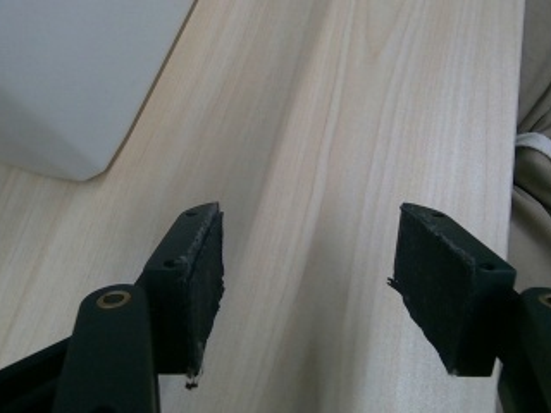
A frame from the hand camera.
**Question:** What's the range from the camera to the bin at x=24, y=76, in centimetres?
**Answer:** It's about 10.8 centimeters away.

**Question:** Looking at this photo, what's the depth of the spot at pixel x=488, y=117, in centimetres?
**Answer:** About 17.3 centimeters from the camera.

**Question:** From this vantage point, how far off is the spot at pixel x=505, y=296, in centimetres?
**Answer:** Estimated at 7.1 centimeters.

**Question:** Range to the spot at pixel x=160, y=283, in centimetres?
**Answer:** Around 7.0 centimeters.

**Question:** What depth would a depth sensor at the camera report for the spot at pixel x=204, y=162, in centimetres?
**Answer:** It's 17.4 centimeters away.

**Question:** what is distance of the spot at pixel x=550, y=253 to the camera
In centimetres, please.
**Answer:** Its depth is about 22.8 centimeters.

